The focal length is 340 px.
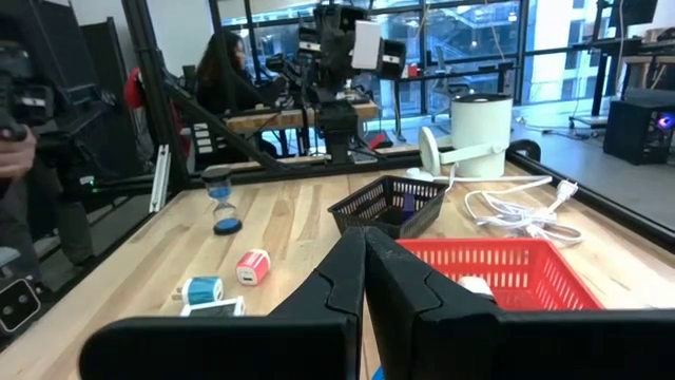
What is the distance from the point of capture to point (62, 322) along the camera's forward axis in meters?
0.38

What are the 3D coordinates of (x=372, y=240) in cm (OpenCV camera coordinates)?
(1.0, 1.5, 9.3)

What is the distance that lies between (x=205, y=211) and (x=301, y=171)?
22.2 cm

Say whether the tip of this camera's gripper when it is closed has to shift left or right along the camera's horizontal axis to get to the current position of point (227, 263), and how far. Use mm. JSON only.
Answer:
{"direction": "left", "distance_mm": 157}

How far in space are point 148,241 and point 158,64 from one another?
362 millimetres

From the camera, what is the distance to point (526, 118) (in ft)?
13.63

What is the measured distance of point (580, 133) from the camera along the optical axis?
3.50 m

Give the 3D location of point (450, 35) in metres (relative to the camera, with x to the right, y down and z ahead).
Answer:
(1.441, -1.889, 4.253)

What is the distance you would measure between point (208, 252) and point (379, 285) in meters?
0.46

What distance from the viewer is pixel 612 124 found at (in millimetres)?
2988

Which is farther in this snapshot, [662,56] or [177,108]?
[662,56]

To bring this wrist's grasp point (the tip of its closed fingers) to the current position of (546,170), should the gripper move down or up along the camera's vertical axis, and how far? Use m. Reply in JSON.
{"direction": "up", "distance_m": 0.048}

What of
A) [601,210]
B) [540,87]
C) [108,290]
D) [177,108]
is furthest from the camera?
[540,87]

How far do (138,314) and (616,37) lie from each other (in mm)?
4249

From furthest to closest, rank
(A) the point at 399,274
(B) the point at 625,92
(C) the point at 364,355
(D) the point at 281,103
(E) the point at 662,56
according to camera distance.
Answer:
(B) the point at 625,92, (E) the point at 662,56, (D) the point at 281,103, (C) the point at 364,355, (A) the point at 399,274

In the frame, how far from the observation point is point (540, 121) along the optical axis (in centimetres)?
402.1

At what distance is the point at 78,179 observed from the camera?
767 mm

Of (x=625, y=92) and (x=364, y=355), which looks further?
(x=625, y=92)

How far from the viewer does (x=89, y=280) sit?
45.1 cm

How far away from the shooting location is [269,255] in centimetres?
46.8

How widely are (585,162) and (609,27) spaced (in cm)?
140.5

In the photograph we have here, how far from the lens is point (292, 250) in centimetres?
47.8

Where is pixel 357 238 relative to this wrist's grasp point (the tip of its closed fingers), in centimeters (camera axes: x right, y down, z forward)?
(-0.5, -0.4, -1.4)

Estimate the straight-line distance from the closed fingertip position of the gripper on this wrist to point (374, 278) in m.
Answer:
0.02

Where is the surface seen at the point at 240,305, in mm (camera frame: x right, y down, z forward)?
(-100, 125, 359)

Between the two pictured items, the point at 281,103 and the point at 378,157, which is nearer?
the point at 378,157

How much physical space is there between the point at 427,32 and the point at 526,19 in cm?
119.8
